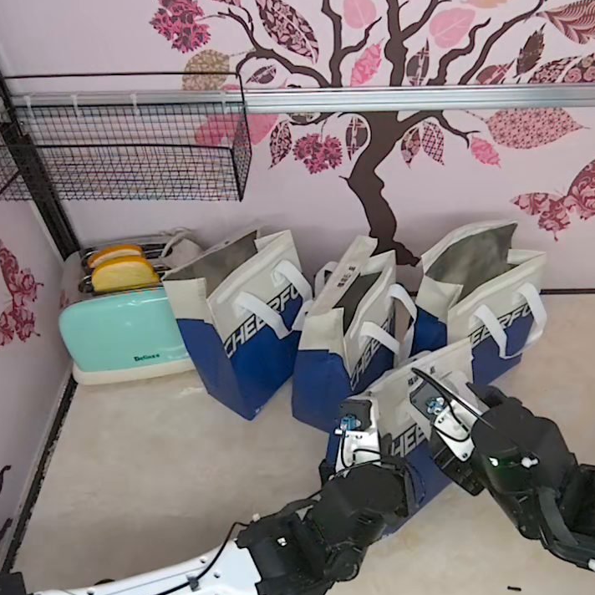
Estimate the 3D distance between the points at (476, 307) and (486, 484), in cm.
37.2
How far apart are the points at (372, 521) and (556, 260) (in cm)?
82.2
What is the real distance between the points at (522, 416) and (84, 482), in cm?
76.2
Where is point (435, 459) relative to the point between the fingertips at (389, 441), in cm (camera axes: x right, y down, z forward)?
4.2, 0.0, -12.5
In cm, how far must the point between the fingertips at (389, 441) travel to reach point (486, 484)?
19.9
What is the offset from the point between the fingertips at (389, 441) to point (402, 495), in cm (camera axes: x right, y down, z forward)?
0.1, 2.1, -19.8
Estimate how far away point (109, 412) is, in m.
1.071
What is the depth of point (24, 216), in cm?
106.6
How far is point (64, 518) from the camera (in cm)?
94.2
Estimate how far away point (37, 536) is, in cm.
92.5
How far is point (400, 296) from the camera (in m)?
0.917
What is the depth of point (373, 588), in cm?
86.7
